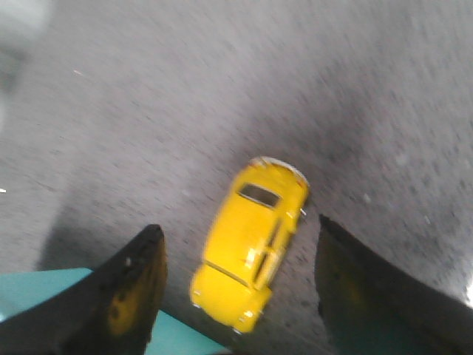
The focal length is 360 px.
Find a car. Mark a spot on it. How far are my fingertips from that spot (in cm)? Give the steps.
Where the fingertips would meet: pixel (235, 266), depth: about 11.6 cm
Car: pixel (255, 223), depth: about 20.1 cm
Forward = object depth - fingertip depth = 20.1 - 11.6 = 8.5 cm
Right of the fingertips: about 1.1 cm
Down from the fingertips: about 0.1 cm
Straight-line distance = sqrt(forward^2 + right^2 + down^2) = sqrt(8.5^2 + 1.1^2 + 0.1^2) = 8.6 cm
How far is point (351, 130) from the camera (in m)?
0.223
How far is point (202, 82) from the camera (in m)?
0.271
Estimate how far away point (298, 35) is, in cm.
24.7
